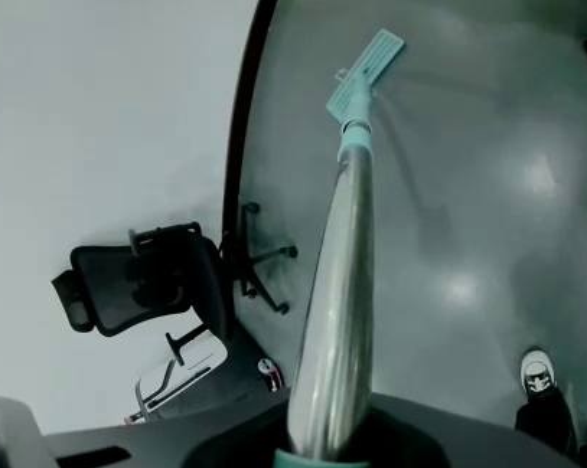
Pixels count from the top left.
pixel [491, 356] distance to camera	45 cm
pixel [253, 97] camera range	117 cm
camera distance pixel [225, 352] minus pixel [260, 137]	43 cm
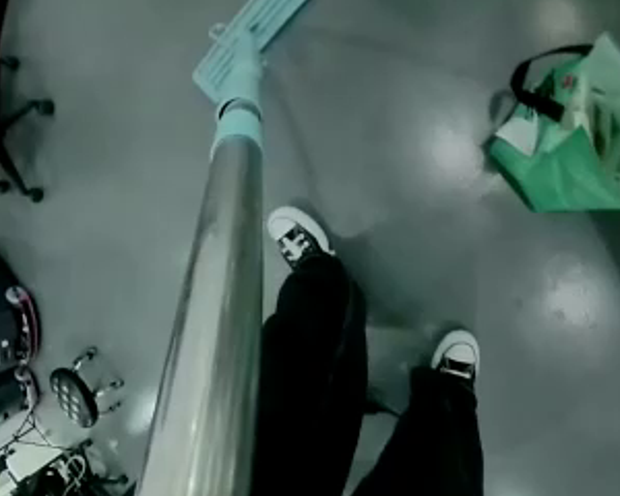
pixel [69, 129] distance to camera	94 cm
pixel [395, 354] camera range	78 cm
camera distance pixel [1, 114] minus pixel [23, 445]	-40 cm
